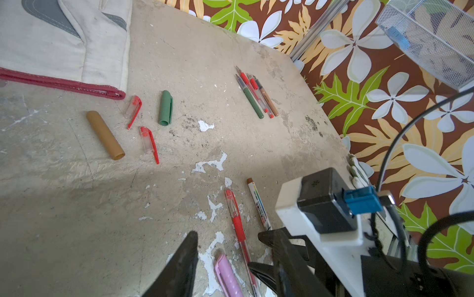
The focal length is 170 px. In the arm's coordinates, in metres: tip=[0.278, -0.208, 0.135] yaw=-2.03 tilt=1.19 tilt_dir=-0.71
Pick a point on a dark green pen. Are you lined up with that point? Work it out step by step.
Dark green pen: pixel (244, 87)
Going straight down, the gripper lands at: (176, 260)
Offset right in the picture ≈ 0.086 m
Offset up in the picture ≈ 0.328 m
Picture right, in the arm's axes = (cos(yaw), sin(yaw)) = (cos(-2.03), sin(-2.03)) = (-0.443, -0.896)
Picture up, in the arm's axes = (-sin(yaw), cos(yaw)) = (0.896, -0.443)
Move = offset right × picture right + offset up × picture up = 0.086 × (-0.443, -0.896) + 0.328 × (0.896, -0.443) = (0.256, -0.222) m
New position = tip + move = (0.278, -0.208) + (0.256, -0.222) = (0.534, -0.430) m
Length of the move = √(0.256² + (-0.222)²) = 0.339 m
Lined up (within 0.02 m)? 0.339 ≥ 0.02, so no
